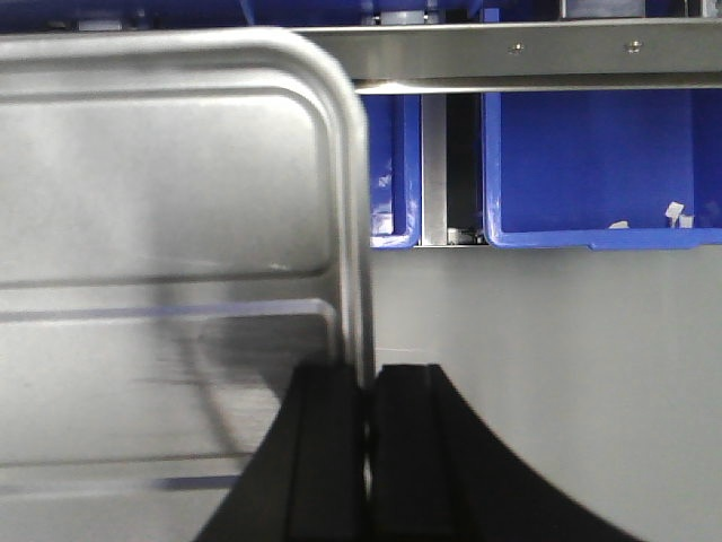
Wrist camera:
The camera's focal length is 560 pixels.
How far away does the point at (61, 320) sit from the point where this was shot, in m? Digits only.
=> 0.128
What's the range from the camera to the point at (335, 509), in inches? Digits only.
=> 2.8
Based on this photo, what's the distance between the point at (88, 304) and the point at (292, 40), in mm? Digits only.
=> 74
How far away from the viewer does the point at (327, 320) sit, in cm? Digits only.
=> 12.3
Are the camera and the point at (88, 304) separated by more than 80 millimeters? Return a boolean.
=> true
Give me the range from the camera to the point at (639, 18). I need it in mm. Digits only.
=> 324
